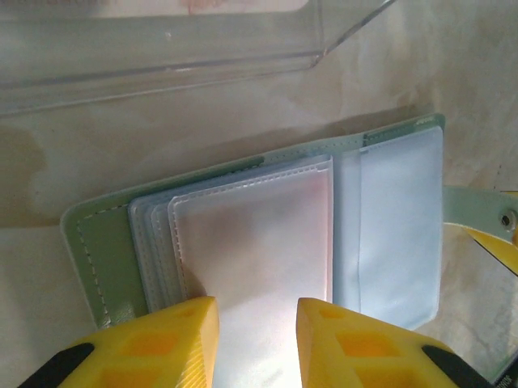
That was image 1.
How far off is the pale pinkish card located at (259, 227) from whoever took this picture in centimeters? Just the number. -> 9.3
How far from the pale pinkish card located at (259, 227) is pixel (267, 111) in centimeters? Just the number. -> 3.7
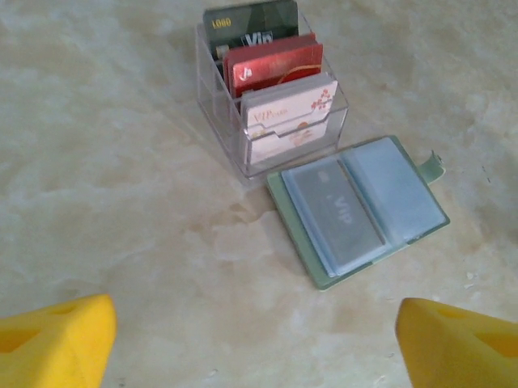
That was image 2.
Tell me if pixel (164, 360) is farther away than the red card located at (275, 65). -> no
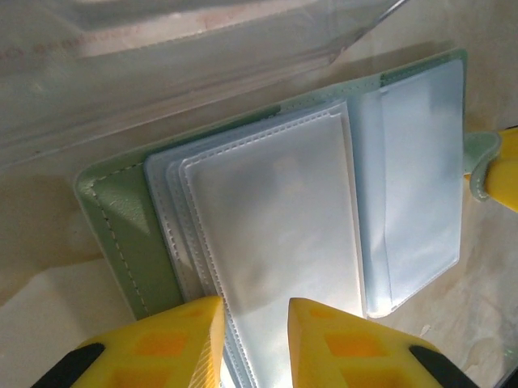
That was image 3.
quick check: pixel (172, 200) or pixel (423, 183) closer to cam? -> pixel (172, 200)
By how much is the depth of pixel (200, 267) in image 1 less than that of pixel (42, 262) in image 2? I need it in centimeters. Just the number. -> 12.5
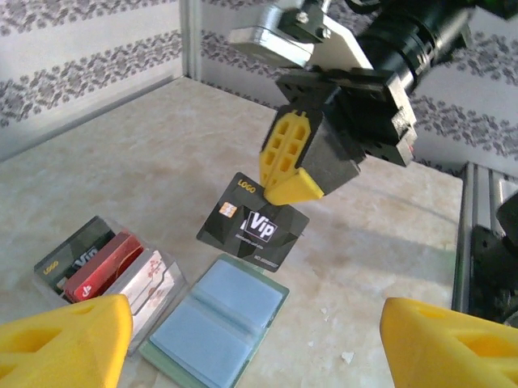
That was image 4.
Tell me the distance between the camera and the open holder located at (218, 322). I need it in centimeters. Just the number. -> 35.4
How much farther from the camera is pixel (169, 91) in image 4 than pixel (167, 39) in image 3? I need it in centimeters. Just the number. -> 70.2
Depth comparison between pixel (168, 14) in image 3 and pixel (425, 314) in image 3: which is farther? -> pixel (425, 314) in image 3
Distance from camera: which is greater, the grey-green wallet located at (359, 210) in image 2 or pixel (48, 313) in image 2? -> grey-green wallet located at (359, 210) in image 2
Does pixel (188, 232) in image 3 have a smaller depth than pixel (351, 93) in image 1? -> yes
